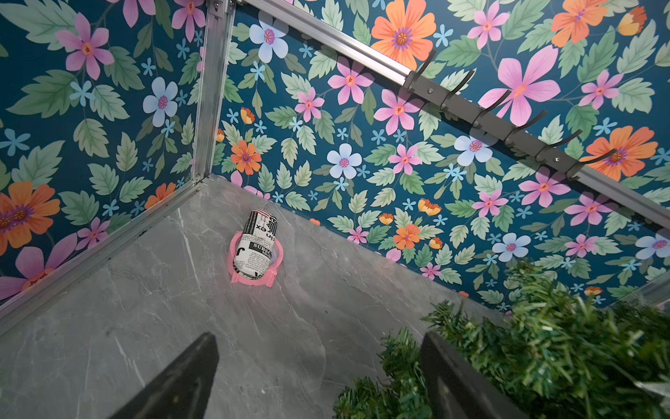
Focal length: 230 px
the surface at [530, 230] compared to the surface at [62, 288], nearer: the surface at [62, 288]
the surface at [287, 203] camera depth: 0.685 m
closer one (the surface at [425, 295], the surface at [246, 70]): the surface at [246, 70]
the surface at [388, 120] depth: 0.542 m
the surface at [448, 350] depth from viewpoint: 0.088 m
